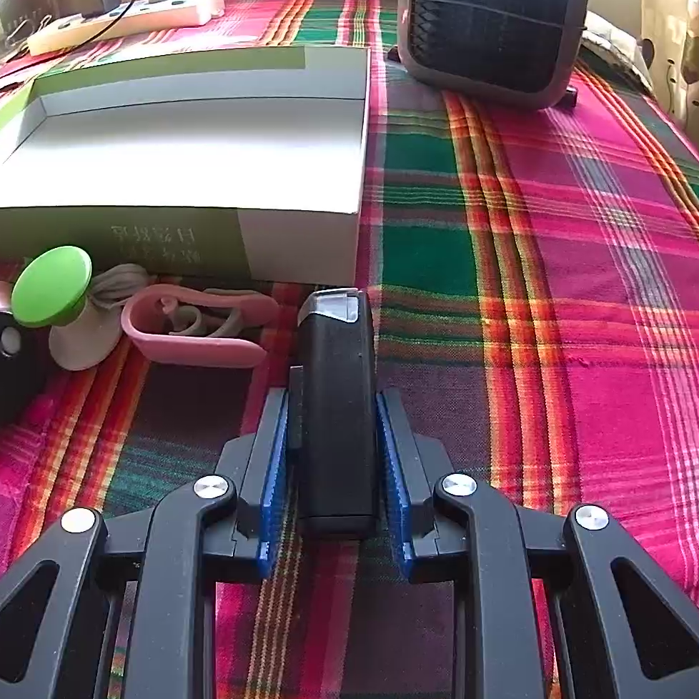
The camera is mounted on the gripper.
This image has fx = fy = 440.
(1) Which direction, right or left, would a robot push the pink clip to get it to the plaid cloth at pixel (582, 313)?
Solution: Right.
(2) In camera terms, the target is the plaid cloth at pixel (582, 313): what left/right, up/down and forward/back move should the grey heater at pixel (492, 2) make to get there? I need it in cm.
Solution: Right by 0.4 centimeters, then down by 17.3 centimeters, then back by 5.0 centimeters.
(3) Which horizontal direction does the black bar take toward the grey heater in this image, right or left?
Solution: Right.
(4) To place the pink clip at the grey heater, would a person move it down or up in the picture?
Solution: Up.
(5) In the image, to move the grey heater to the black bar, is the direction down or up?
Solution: Down.
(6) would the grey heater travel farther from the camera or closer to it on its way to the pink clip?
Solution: Closer.
